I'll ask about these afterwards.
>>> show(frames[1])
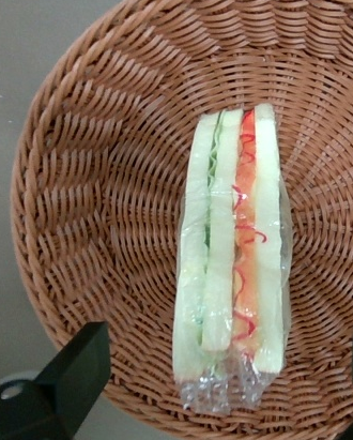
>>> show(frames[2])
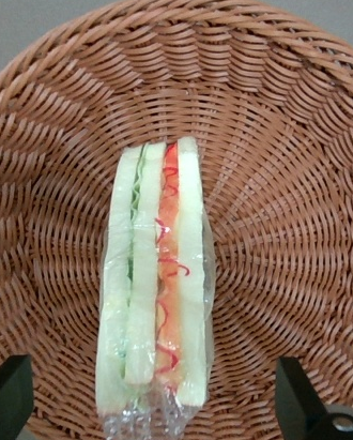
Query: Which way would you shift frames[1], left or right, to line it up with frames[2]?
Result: left
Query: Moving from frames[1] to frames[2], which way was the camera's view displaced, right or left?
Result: right
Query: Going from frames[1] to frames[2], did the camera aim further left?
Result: no
